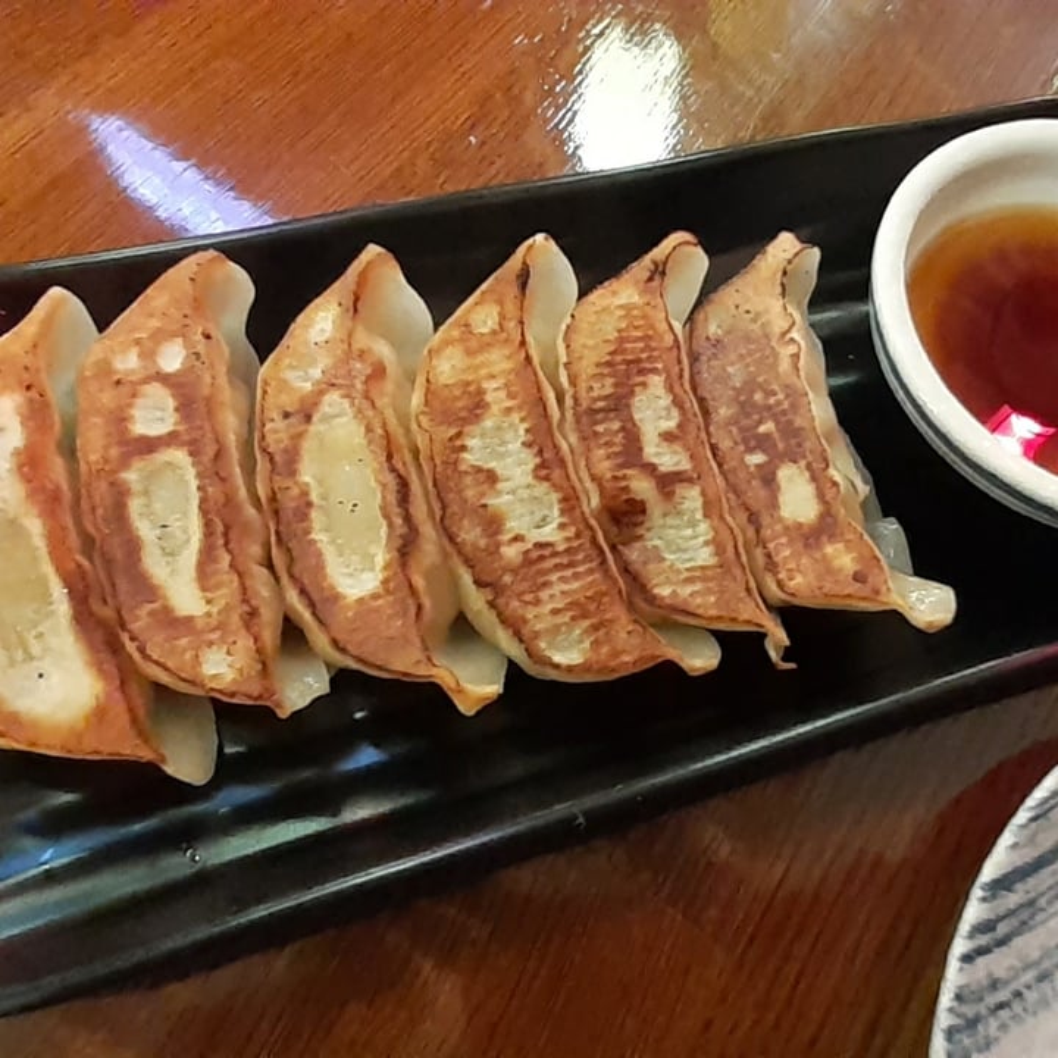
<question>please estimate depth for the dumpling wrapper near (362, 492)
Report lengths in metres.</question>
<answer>Estimated at 0.38 metres.</answer>
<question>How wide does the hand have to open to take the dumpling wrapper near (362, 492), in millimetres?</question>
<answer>About 29 millimetres.</answer>
